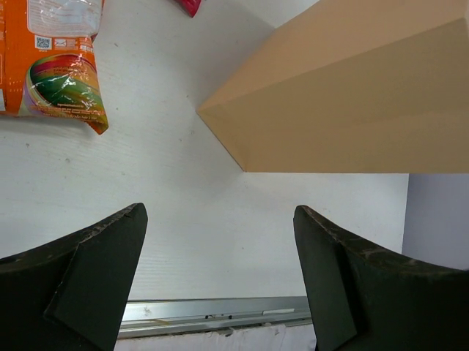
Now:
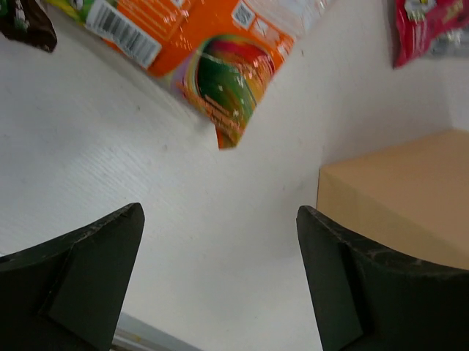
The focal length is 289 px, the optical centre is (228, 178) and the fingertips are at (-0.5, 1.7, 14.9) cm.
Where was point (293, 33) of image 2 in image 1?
[84, 33]
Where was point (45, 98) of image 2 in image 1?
out of view
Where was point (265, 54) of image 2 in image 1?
[75, 56]
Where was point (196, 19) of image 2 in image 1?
[11, 61]
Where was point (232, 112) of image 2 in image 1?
[84, 104]
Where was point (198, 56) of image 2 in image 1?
[30, 82]
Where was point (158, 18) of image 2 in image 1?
out of view
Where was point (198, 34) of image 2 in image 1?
[20, 69]
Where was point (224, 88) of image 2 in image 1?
[64, 91]
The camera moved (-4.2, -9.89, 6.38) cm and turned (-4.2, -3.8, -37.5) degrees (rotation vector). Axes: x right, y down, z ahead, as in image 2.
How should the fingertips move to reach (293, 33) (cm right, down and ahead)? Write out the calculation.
Same point in image 1: (84, 33)
Lens distortion: small
With the camera's turn undone = (84, 33) rotated by (4.2, 3.8, 37.5) degrees = (226, -45)
Parallax in y = -45 - 33 = -78 px
Pixels from centre = -45 - 178 = -223 px
Depth = (focal length · move down - pixels from centre · move ahead) / parallax = (289 · (-9.89) - (-223) · 6.38) / (-78) = (-2858.21 - (-1422.74)) / (-78) = -1435.47 / (-78) = 18.4 cm
Right of the camera = (x - centre x) · depth / focal length = (293 - 228) · 18.4 / 289 = 4.1 cm
Down from the camera = (y - centre y) · depth / focal length = (33 - 178) · 18.4 / 289 = -9.2 cm
Offset = (right, down, depth) - fingertips = (4.1, -9.2, 18.4) - (-0.5, 1.7, 14.9) = (4.6, -10.9, 3.5) cm
Between the fingers? no
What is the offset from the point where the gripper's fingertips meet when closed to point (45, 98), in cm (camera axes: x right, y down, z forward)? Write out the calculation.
Same point in image 1: out of view, so can't triangulate
Estimated depth ≈ 17.2 cm
Right of the camera ≈ -11.1 cm
Down from the camera ≈ -4.8 cm
Offset = (right, down, depth) - fingertips = (-11.1, -4.8, 17.2) - (-0.5, 1.7, 14.9) = (-10.6, -6.5, 2.3) cm
Between the fingers? no
